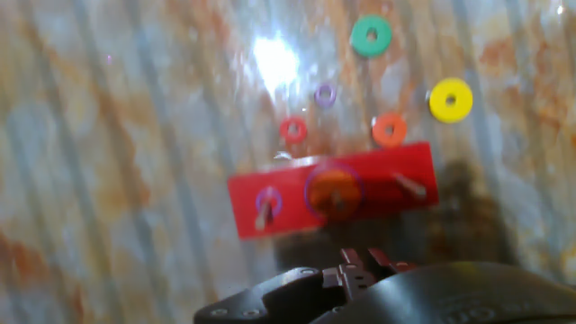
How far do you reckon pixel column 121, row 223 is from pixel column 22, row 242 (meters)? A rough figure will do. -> 0.09 metres.
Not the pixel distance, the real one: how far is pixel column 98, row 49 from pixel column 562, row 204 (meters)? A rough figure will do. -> 0.43 metres.
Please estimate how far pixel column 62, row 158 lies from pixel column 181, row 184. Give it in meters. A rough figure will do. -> 0.11 metres.
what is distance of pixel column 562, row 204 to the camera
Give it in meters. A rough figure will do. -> 0.37 metres.
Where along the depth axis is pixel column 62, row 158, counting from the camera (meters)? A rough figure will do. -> 0.37 metres.
